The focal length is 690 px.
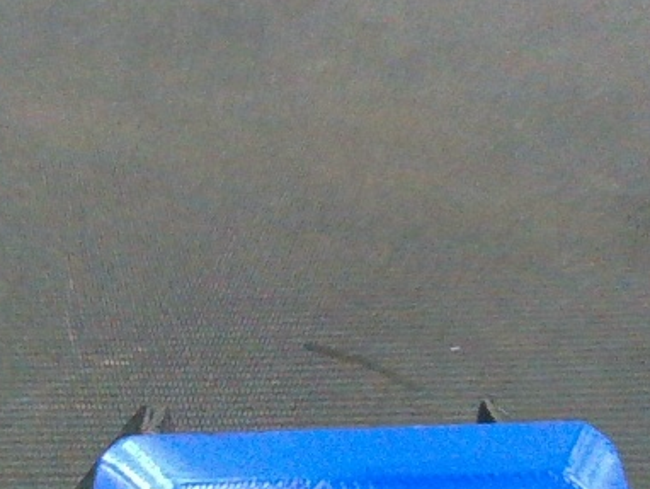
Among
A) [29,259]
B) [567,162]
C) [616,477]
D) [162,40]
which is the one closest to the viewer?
[616,477]

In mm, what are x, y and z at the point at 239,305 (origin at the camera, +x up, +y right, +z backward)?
(-22, -31, -248)

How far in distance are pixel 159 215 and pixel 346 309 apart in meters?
0.089

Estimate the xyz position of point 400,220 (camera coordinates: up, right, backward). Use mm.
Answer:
(9, 30, -280)

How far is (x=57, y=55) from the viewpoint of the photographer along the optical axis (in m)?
0.360

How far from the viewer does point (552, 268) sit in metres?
0.266

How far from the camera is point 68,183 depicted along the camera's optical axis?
29.1cm

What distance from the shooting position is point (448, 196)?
0.291 m

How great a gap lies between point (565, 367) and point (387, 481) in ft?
0.616

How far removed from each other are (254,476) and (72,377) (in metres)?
0.182

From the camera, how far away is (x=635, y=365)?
0.777ft

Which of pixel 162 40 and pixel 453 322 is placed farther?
pixel 162 40

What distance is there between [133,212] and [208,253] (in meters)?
0.040

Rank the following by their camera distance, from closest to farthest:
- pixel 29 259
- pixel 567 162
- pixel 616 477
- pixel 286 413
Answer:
pixel 616 477 → pixel 286 413 → pixel 29 259 → pixel 567 162

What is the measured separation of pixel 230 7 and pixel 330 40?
66 millimetres

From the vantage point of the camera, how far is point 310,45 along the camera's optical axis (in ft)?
1.222

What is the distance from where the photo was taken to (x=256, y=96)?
0.338 m

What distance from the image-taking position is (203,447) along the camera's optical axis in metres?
0.065

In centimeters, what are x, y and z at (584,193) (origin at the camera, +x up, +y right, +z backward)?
(2.0, 10.6, -29.4)

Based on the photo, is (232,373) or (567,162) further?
(567,162)

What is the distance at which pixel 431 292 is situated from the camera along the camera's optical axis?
25.5 centimetres

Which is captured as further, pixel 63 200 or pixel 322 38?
pixel 322 38

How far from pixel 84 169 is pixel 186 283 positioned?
8.4 centimetres
